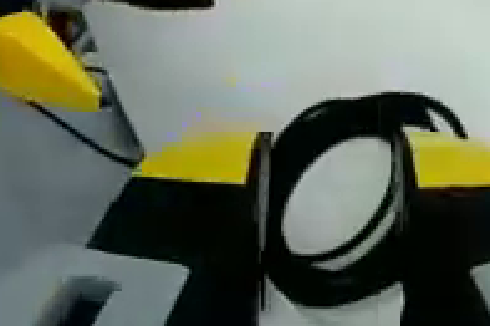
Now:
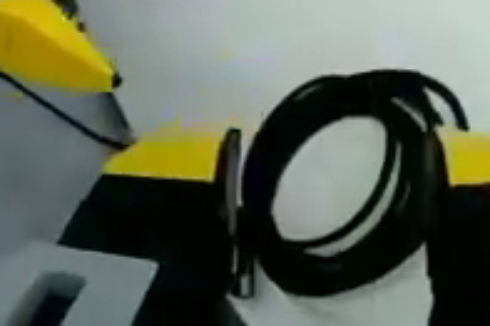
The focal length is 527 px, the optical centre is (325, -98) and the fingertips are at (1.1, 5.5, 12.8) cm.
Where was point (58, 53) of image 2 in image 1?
[52, 75]
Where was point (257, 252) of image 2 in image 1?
[266, 266]
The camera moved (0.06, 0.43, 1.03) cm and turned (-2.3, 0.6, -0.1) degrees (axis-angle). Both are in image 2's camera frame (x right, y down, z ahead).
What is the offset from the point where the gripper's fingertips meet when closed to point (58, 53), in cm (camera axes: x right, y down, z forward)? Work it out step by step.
Match in image 1: (52, 75)
Lens distortion: too large to triangulate
Depth ≈ 14.5 cm
Right of the camera ≈ -8.4 cm
Down from the camera ≈ 4.7 cm
Offset = (right, down, depth) - fingertips = (-8.4, 4.7, 14.5) - (1.1, 5.5, 12.8) = (-9.5, -0.8, 1.7) cm
Between the fingers? no
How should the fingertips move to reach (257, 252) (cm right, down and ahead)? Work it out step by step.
Match in image 1: (266, 266)
Lens distortion: too large to triangulate
Depth ≈ 19.2 cm
Right of the camera ≈ -3.0 cm
Down from the camera ≈ 15.3 cm
Offset = (right, down, depth) - fingertips = (-3.0, 15.3, 19.2) - (1.1, 5.5, 12.8) = (-4.1, 9.8, 6.4) cm
Between the fingers? no
